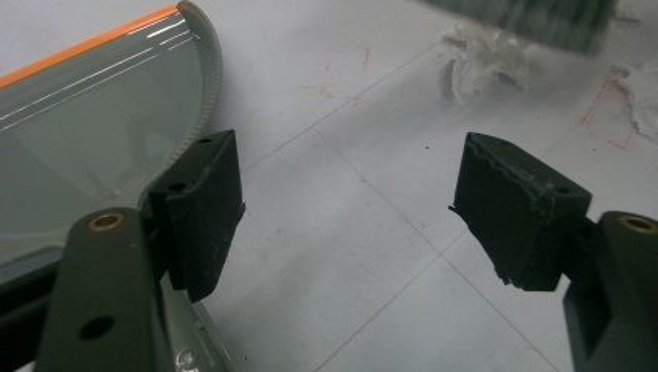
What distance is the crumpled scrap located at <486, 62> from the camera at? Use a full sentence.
The crumpled scrap located at <486, 62> lies at roughly 0.20 meters from the camera.

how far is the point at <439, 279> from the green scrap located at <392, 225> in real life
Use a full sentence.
This image doesn't seem to have a green scrap in it.

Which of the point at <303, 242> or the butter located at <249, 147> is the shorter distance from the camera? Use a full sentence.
The camera can't see the butter from here.

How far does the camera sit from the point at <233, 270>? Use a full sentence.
The point at <233, 270> sits 0.15 meters from the camera.

